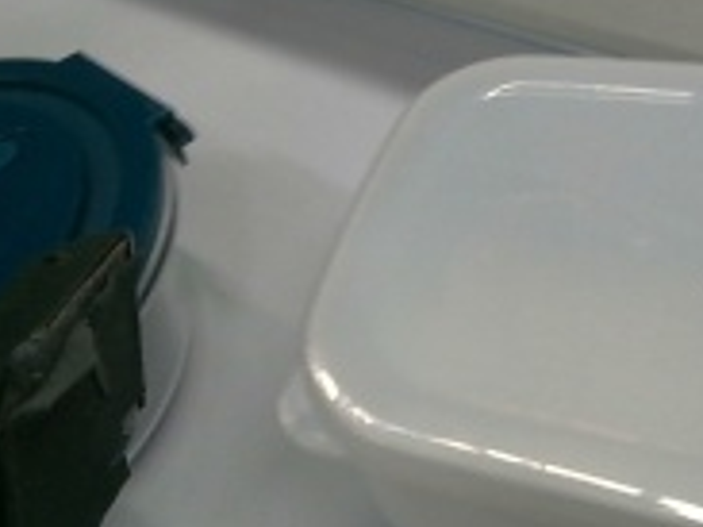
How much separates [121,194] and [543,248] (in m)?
0.099

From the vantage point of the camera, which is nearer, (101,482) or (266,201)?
(101,482)

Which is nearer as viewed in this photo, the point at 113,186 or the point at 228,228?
the point at 113,186

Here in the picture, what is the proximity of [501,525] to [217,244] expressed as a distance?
149 mm

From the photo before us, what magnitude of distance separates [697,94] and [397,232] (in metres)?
0.076

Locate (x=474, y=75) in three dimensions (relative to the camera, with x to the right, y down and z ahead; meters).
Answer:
(0.031, -0.047, 0.206)

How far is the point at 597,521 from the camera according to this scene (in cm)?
13.8

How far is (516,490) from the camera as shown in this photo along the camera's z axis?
142 mm

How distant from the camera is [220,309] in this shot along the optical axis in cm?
26.2

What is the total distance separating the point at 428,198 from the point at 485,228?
0.016m

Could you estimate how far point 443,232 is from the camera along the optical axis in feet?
0.578

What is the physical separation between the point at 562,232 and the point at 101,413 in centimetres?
11.2

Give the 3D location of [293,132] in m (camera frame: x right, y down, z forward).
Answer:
(-0.021, -0.049, 0.309)

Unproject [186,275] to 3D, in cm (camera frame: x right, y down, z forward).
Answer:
(-5.4, 0.4, 27.4)

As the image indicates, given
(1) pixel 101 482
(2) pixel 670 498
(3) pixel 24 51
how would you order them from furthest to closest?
(3) pixel 24 51
(2) pixel 670 498
(1) pixel 101 482

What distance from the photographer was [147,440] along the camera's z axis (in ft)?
0.777

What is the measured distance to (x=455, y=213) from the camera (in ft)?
0.586

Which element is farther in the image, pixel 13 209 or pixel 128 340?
pixel 13 209

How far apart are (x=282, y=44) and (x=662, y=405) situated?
248mm

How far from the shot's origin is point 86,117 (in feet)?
0.737

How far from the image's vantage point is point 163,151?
0.691ft

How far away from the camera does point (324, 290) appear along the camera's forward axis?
172 mm

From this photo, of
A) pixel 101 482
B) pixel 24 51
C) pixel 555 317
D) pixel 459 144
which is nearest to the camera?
pixel 101 482
